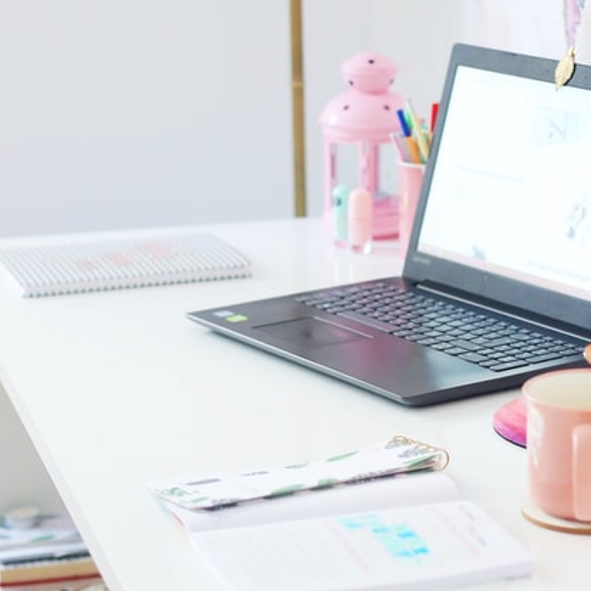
Prompt: i need the depth for the black laptop
[metres] Just the number.
Response: 2.61

Prompt: What's the z-distance of the laptop keyboard from the camera (metres)? Just the number.
Response: 2.53

Prompt: How much extra distance from the camera does the pink lantern at 362,144 have compared with pixel 565,580 (metres)? Just the number.
Response: 0.91

Prompt: At what distance from the camera does pixel 180,190 appear (metres)? Just the number.
Response: 3.54

Prompt: Give me the direct distance from the pink lantern at 362,144 to pixel 565,580. [metres] Just the number.
Response: 0.98

Prompt: Distance of the laptop keyboard at 446,324 relative to the black laptop at 504,235 (metres)? Just the number.
Response: 0.12

Prompt: What's the as-the-crow-flies distance from pixel 180,190 to pixel 535,112 (metres)? Just the number.
Response: 1.04

